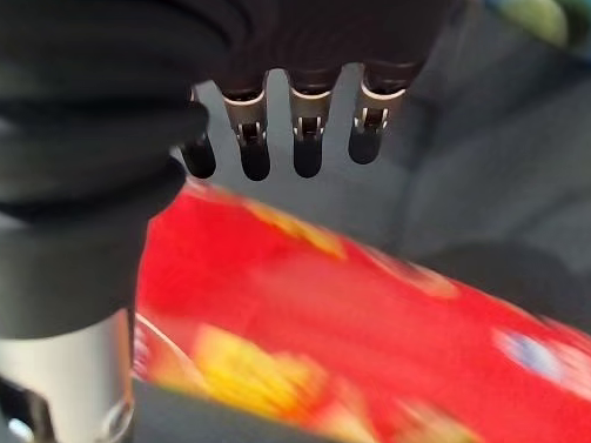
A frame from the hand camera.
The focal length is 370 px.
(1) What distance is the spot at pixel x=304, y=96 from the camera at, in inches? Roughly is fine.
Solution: Around 5 inches.
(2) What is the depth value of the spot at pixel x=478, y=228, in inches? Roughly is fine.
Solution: Depth: 12 inches.
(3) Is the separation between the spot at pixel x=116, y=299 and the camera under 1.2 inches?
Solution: No.
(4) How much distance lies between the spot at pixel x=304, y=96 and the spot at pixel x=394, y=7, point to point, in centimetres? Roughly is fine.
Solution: Approximately 7 centimetres.
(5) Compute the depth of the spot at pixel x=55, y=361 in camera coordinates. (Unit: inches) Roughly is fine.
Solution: That's 2 inches.
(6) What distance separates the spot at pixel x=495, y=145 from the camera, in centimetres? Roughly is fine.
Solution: About 31 centimetres from the camera.
